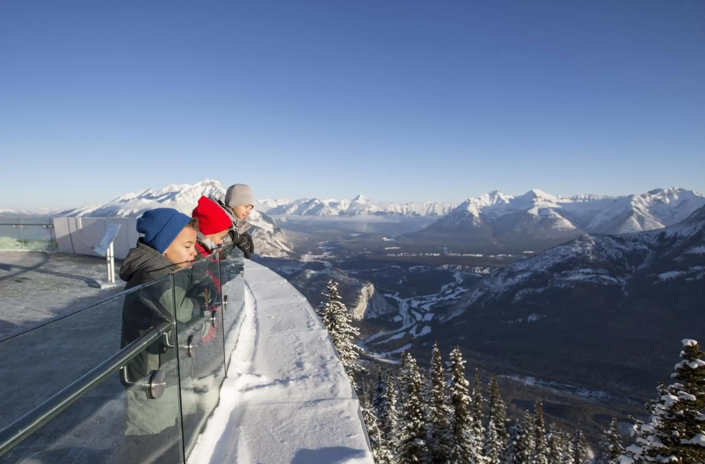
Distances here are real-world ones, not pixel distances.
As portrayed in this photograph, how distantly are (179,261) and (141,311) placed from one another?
1.25 metres

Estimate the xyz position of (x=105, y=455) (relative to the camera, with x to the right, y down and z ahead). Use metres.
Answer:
(-1.27, 1.15, 1.86)

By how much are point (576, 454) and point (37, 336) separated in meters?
54.6

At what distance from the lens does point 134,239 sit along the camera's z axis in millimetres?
14133

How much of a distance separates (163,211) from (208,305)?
950mm

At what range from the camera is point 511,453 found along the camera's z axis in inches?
1123

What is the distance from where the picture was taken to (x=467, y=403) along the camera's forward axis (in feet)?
65.0

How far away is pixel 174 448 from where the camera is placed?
2.41 m

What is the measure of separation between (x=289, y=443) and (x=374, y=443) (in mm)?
16434

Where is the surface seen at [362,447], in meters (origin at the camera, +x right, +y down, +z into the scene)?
(0.08, 1.64, 2.76)

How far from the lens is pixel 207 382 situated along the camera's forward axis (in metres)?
3.16

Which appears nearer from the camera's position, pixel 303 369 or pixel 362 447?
pixel 362 447

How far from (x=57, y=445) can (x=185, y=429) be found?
116 centimetres

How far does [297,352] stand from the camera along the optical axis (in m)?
4.71

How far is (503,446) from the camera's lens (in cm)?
2933

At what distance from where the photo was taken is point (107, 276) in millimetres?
11805

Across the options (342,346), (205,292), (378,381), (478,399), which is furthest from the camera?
(378,381)

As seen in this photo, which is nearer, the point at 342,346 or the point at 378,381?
the point at 342,346

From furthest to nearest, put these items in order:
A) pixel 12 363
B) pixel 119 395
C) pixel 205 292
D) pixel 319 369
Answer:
pixel 319 369, pixel 205 292, pixel 119 395, pixel 12 363

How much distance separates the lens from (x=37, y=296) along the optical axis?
30.8ft

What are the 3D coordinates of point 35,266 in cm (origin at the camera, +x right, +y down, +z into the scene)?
(-1173, 126, 1341)

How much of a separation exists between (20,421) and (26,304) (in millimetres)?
10012

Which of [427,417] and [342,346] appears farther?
[427,417]
